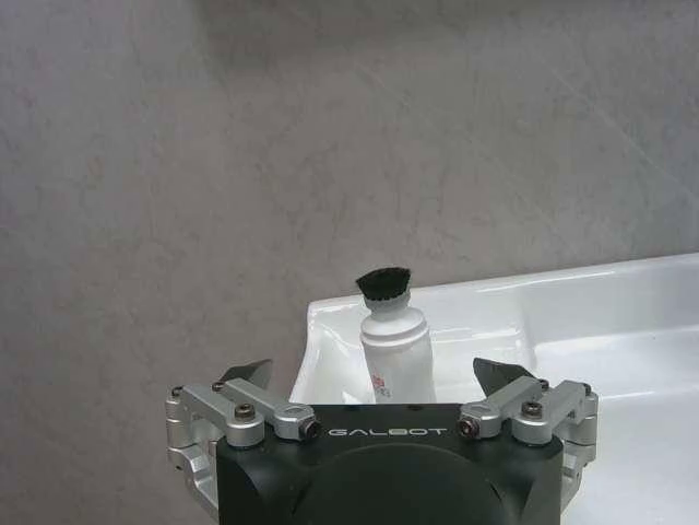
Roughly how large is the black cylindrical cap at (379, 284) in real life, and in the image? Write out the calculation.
Actual span ≈ 2.9 cm
Edges: (360, 290), (410, 277)
Apparent span = sqrt((410 - 360)^2 + (290 - 277)^2) = 52 px
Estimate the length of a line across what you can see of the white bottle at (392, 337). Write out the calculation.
Actual span ≈ 3.7 cm
Edges: (362, 342), (428, 332)
Apparent span = sqrt((428 - 362)^2 + (342 - 332)^2) = 67 px
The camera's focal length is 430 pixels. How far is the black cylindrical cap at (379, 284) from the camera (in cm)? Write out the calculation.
Depth = focal length * actual span / apparent span = 430 * 2.9 / 52 = 24.0 cm
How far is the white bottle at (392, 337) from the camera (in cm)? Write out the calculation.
Depth = focal length * actual span / apparent span = 430 * 3.7 / 67 = 23.7 cm
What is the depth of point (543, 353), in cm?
41.6
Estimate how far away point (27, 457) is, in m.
0.545
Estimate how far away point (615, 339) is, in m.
0.422
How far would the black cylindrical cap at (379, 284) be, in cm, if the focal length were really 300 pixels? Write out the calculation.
Depth = focal length * actual span / apparent span = 300 * 2.9 / 52 = 16.7 cm
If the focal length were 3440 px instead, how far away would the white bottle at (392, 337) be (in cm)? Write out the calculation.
Depth = focal length * actual span / apparent span = 3440 * 3.7 / 67 = 190.0 cm
